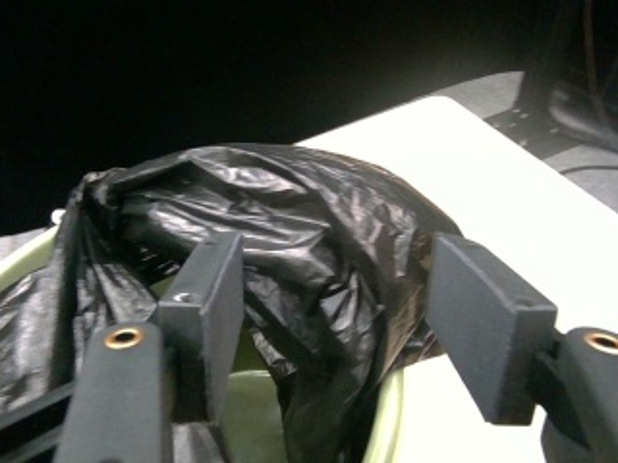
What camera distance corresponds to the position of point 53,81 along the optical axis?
1.00 m

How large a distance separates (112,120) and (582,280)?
1.12m

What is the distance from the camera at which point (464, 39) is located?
1.34 meters

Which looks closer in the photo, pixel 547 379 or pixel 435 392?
pixel 547 379

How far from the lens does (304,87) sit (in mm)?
1266

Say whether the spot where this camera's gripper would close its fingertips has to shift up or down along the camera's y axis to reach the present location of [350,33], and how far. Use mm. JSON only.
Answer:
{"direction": "up", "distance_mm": 572}

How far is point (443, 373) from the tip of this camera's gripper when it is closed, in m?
0.28

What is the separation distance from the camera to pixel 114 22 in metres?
0.97

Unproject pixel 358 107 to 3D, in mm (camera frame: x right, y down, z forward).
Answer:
(160, -409, 1385)

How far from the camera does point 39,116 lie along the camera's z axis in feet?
3.42

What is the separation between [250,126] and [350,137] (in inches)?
30.04

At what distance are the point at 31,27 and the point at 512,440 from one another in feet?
3.79

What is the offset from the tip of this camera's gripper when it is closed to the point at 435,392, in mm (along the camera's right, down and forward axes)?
(95, 122, 223)

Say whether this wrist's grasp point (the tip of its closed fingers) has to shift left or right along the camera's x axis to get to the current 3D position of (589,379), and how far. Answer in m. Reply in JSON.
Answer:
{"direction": "right", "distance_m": 0.036}

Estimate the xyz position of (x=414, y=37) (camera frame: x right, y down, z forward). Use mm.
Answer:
(318, -589, 1281)

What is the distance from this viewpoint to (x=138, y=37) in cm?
100.8

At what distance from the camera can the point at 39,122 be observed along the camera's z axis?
1051 mm

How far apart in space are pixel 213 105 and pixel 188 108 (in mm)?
72

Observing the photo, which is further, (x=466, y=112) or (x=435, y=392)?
(x=466, y=112)

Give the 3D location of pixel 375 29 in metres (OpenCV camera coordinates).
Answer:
(0.192, -0.586, 1.222)

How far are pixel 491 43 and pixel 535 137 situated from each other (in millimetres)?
391

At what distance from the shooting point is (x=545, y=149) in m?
1.52

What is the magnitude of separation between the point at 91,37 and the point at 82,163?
1.159ft

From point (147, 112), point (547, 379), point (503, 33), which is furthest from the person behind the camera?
point (503, 33)

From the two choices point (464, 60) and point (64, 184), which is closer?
point (64, 184)

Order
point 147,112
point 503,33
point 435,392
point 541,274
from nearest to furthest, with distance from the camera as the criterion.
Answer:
point 435,392
point 541,274
point 147,112
point 503,33

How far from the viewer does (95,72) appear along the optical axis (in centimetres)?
102.3
